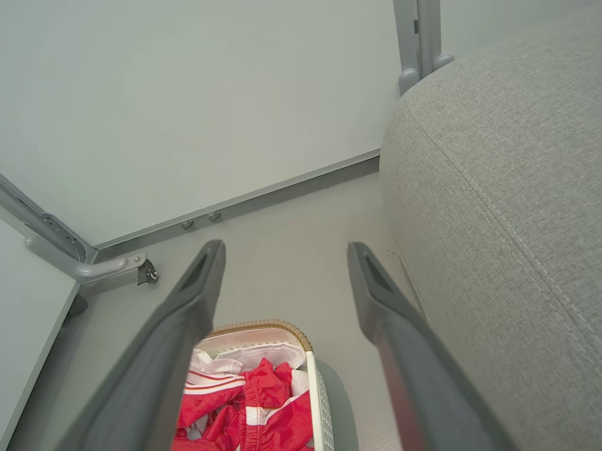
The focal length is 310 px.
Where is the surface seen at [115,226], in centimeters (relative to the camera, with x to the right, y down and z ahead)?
(-52.2, 0.3, 82.2)

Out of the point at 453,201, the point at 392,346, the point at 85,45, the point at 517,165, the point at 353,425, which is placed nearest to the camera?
the point at 392,346

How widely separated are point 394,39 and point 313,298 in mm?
511

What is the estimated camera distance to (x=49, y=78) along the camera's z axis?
1.782 ft

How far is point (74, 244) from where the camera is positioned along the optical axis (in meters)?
0.824

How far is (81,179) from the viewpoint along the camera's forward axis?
708 millimetres

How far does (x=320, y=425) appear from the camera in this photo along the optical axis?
318mm

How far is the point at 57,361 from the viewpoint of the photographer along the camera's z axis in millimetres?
721

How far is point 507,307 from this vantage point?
0.211 m

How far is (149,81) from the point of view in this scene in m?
0.573

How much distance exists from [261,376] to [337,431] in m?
0.142

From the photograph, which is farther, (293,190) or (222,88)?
(293,190)

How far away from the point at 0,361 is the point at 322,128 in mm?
822

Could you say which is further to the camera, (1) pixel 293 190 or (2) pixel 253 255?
(1) pixel 293 190

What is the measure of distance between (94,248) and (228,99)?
632 mm

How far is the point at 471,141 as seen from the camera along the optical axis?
0.906ft

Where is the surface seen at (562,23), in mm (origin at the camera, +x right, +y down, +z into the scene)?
(268, -208, 322)

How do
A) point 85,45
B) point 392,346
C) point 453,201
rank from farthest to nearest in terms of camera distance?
point 85,45 > point 453,201 > point 392,346

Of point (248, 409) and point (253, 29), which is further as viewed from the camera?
point (253, 29)

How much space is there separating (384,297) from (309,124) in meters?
0.636

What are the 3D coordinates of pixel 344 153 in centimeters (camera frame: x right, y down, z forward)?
(10.1, -16.8, 73.4)

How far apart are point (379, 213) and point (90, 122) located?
2.153 feet

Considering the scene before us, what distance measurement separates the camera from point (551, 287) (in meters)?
0.190
